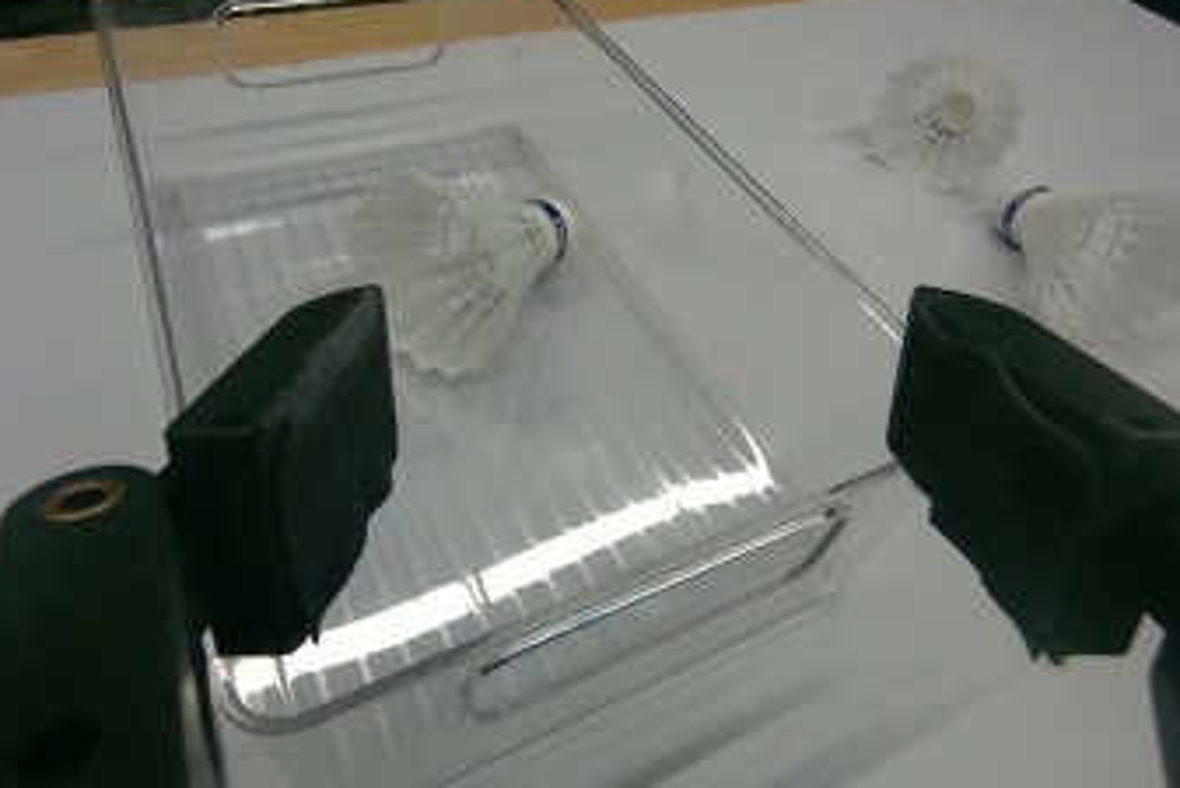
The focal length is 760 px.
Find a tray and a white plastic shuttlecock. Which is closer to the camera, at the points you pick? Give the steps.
Tray: at (646, 495), depth ~ 23.3 cm
White plastic shuttlecock: at (1115, 250), depth ~ 30.3 cm
Depths: 23.3 < 30.3
Closer: tray
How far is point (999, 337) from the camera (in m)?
0.09
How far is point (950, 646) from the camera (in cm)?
21.2
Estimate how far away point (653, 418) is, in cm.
25.3
